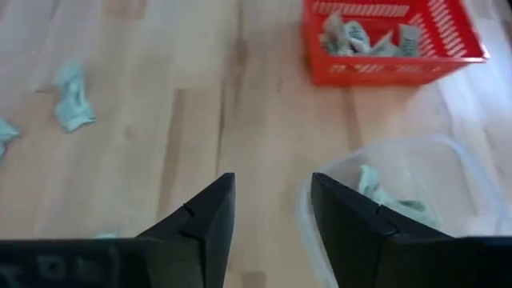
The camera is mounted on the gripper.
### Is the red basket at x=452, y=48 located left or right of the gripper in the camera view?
Right.

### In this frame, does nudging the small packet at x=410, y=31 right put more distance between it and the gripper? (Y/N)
Y.

